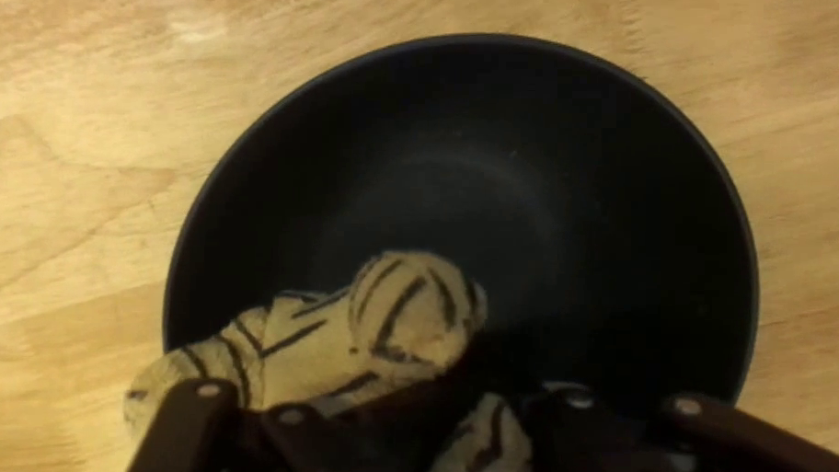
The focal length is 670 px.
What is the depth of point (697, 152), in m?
0.177
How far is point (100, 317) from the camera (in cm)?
26.3
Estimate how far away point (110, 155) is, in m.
0.244
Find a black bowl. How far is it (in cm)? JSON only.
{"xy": [481, 148], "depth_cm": 23.7}
